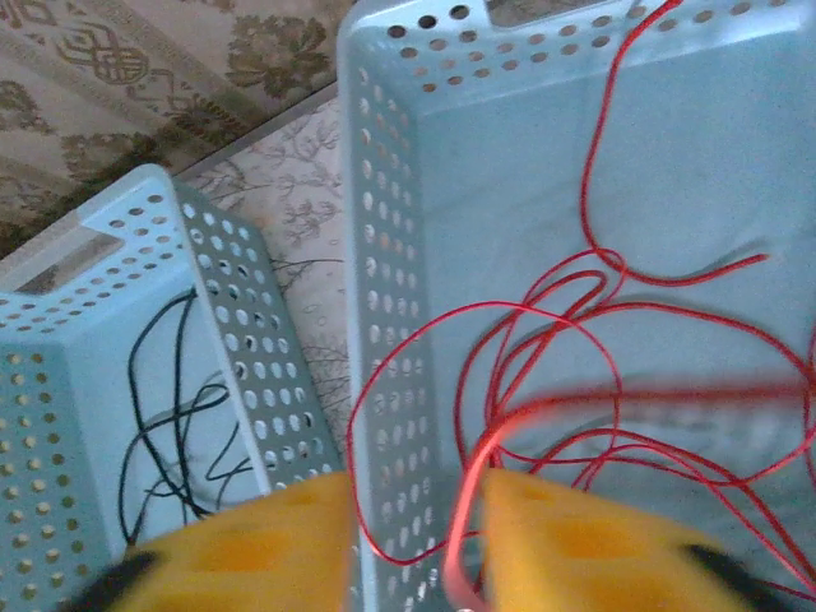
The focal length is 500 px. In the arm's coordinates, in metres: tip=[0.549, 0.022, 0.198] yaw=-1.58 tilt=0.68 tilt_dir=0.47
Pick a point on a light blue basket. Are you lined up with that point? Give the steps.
Light blue basket: pixel (148, 241)
Going straight down, the gripper lands at: (532, 422)
Error right in the picture ≈ -0.216 m
Error up in the picture ≈ 0.107 m
Picture right, in the arm's axes = (cos(yaw), sin(yaw)) = (cos(-1.58), sin(-1.58)) = (-0.009, -1.000)
Picture up, in the arm's axes = (-sin(yaw), cos(yaw)) = (1.000, -0.009)
Move = error right × picture right + error up × picture up = -0.216 × (-0.009, -1.000) + 0.107 × (1.000, -0.009) = (0.109, 0.215) m
New position = tip + move = (0.549, 0.022) + (0.109, 0.215) = (0.658, 0.237) m
Length of the move = √(0.109² + 0.215²) = 0.241 m
Lined up (within 0.02 m)? 0.241 ≥ 0.02, so no
